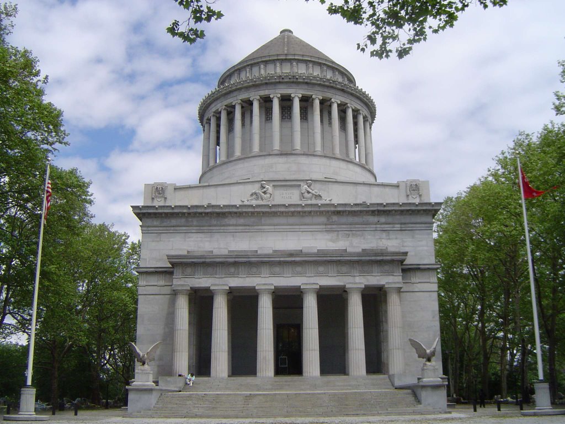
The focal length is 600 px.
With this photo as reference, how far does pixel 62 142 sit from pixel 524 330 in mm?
39773

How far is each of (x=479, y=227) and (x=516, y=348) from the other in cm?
1737

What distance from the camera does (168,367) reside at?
37.4 m

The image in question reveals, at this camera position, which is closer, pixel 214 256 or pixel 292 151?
pixel 214 256

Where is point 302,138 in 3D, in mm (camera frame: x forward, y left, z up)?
(50531, -1644, 6136)

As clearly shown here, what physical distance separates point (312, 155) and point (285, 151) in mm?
2182

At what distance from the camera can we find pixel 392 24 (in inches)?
602

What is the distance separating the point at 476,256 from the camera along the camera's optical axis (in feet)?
142

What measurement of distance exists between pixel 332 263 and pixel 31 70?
2078 centimetres

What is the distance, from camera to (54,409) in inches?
1580

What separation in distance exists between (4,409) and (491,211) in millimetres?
45545

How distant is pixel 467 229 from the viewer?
4528 cm

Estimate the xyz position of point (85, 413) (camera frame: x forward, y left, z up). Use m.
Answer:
(40.81, 13.33, -13.63)

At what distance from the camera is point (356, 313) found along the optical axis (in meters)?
35.8

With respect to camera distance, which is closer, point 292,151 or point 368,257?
point 368,257

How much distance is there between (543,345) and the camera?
54906 millimetres

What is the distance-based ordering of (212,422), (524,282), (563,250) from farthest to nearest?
(524,282) → (563,250) → (212,422)

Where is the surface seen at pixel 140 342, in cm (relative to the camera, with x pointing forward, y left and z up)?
(3794, 895, -819)

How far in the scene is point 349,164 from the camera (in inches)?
1951

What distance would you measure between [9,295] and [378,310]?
22918 millimetres

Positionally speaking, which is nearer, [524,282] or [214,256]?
[214,256]

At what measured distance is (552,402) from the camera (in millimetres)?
36438

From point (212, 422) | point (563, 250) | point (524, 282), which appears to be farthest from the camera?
point (524, 282)
